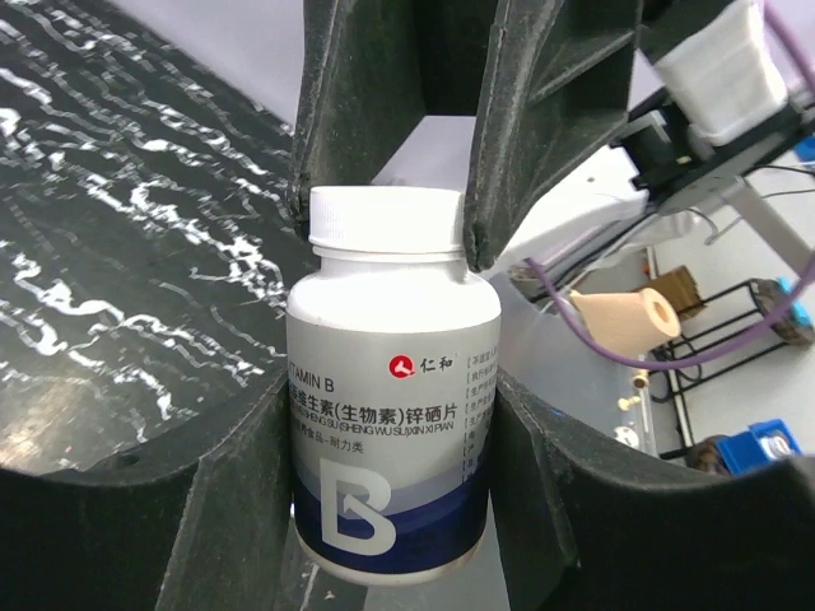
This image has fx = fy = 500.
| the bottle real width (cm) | 4.6 |
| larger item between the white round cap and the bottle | bottle |
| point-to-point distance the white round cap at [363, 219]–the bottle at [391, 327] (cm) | 2.2 |
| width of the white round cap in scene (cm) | 1.3 |
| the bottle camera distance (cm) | 9.7 |
